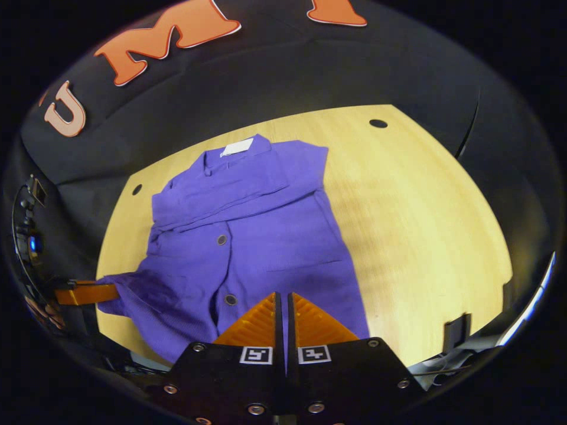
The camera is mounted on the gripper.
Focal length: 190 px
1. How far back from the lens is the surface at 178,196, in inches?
Estimated at 16.4 inches.
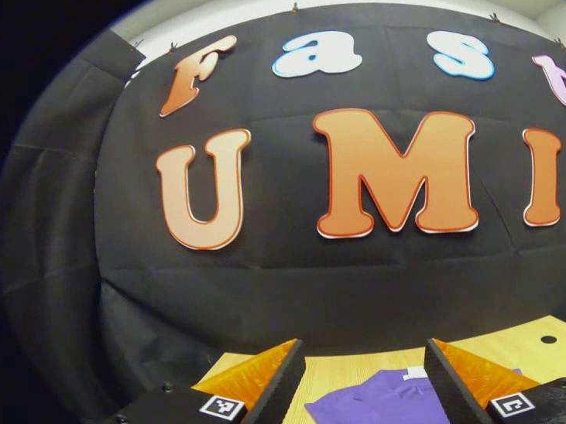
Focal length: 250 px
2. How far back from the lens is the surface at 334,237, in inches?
Estimated at 20.7 inches.
